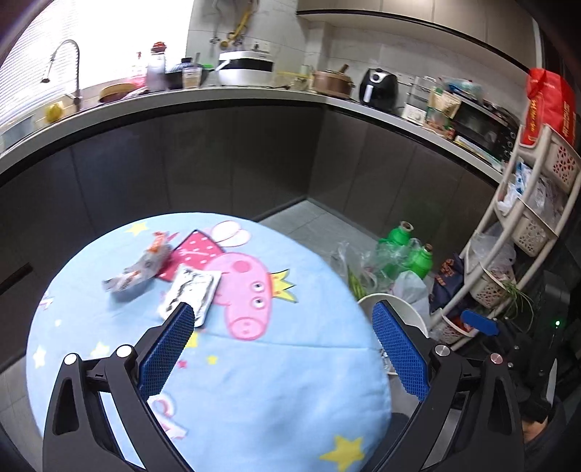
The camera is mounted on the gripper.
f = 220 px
Input: What's the depth of the surface at 363,365 in this frame, in cm? Digits only.
Output: 24.5
Input: Need the closer of the surface at 464,200 and the surface at 110,205 to the camera.
Output: surface at 110,205
Input: Which sits closer to the camera, the surface at 376,355 or the surface at 260,110, in this frame?
Output: surface at 376,355
Input: Need depth of the surface at 331,77 from the camera. (Unit: cm) Digits only.
Output: 114.5
Input: What is the depth value of the surface at 137,398, in cm? Digits only.
Output: 4.3
Input: How far from the surface at 260,110 is the surface at 376,355, in cm? Digits only.
Output: 104.9
